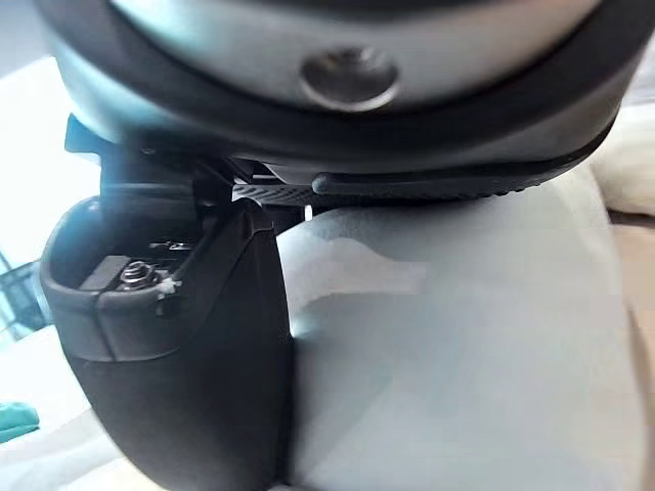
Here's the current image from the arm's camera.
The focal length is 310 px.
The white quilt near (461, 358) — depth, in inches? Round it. The camera is 3 in from the white quilt near (461, 358).
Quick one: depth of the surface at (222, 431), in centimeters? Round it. It's roughly 6 cm from the lens.
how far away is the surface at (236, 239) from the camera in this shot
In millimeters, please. Estimated at 62 mm.
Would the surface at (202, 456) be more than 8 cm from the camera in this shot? Nope.
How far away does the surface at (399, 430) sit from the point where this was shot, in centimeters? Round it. 7 cm or so.
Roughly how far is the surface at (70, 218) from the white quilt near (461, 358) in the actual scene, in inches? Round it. Just about 4 in.
